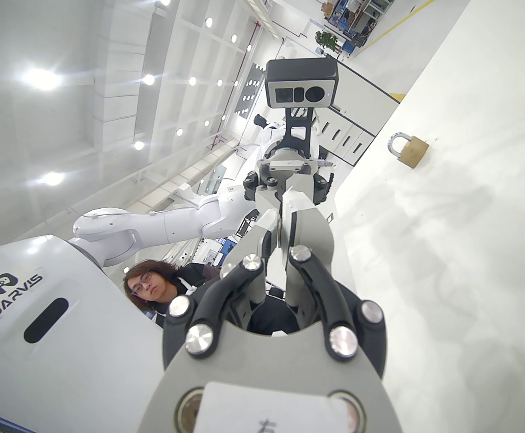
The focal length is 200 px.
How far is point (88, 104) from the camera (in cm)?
276.2
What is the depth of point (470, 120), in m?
0.25
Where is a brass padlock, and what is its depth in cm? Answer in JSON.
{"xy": [414, 149], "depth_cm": 31.7}
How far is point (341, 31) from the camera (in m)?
4.71
